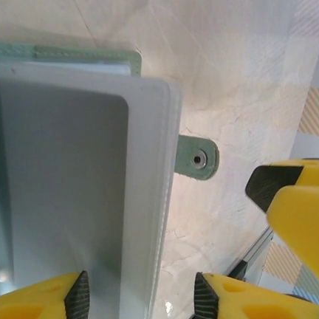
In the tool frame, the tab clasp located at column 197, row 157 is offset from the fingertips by 3 centimeters to the right, 2 centimeters up and 6 centimeters forward.
